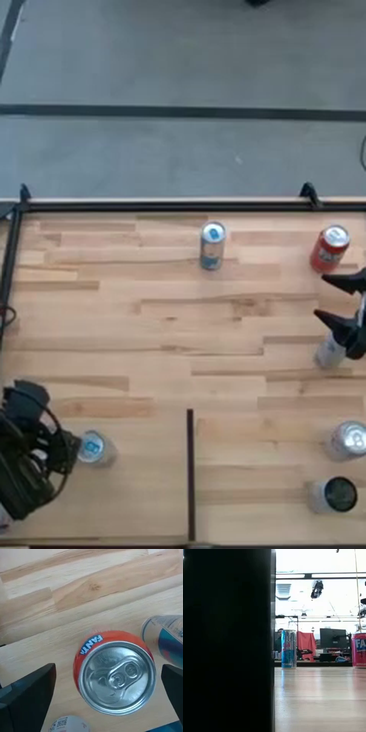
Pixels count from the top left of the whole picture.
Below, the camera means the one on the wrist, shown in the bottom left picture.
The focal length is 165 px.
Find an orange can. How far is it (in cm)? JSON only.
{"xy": [114, 675], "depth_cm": 11.3}
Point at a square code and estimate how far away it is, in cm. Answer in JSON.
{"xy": [63, 724], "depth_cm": 22.7}
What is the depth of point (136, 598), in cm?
26.9
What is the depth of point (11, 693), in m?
0.065
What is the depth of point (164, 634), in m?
0.165
